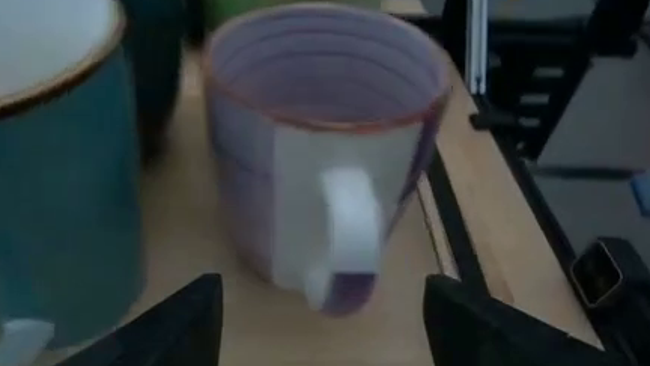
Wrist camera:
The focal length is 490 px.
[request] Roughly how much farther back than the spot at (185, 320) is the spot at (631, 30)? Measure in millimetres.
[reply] 668mm
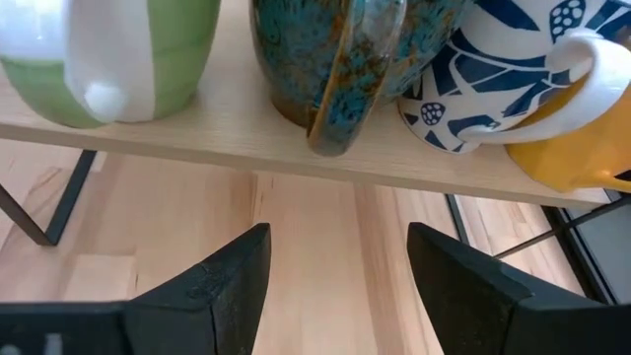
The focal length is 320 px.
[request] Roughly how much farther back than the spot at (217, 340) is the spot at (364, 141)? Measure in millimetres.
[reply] 140mm
